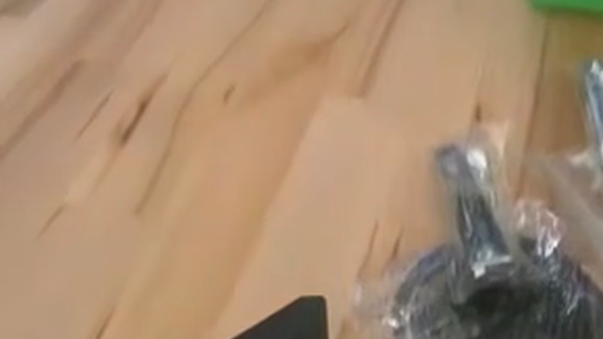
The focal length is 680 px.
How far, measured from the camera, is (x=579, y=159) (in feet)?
0.89

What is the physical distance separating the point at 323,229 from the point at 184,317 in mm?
61

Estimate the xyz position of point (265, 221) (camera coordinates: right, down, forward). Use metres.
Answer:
(-0.013, 0.021, 0.277)

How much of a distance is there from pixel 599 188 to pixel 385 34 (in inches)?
5.57

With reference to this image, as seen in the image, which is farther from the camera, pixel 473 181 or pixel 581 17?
pixel 581 17

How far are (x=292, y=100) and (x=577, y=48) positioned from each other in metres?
0.14

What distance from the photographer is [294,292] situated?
25.2 cm

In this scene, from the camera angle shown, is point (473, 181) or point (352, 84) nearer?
point (473, 181)

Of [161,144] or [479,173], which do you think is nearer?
[479,173]

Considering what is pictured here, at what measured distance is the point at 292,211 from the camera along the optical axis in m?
0.28

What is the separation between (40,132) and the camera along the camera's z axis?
1.099ft

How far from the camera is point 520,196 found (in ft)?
0.86

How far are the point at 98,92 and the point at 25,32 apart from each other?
0.07 m

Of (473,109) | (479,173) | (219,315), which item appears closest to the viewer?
(219,315)

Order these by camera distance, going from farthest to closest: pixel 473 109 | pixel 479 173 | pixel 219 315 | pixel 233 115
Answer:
1. pixel 233 115
2. pixel 473 109
3. pixel 479 173
4. pixel 219 315

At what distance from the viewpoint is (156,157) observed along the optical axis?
0.31 metres

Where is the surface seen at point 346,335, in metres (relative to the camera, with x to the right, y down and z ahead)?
(0.016, 0.058, 0.236)

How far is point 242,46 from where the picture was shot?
35.7 cm

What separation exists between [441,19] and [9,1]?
239mm

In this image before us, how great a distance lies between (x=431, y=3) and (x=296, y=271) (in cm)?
17.8

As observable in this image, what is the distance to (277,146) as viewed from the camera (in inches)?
12.02

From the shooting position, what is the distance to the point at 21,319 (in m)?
0.27

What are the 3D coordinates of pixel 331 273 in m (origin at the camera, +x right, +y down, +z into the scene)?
(0.012, 0.039, 0.255)
